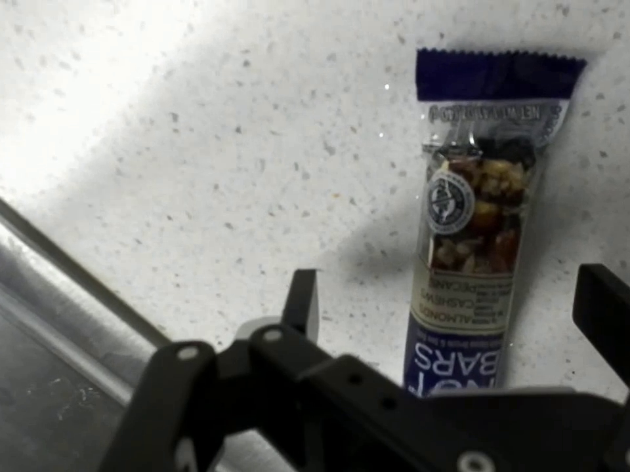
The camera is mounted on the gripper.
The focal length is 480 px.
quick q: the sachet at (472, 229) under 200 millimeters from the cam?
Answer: yes
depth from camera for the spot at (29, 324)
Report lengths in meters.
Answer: It's 0.214 meters away.
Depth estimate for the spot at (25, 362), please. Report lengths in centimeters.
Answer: The camera is 40.7 centimeters from the spot at (25, 362).
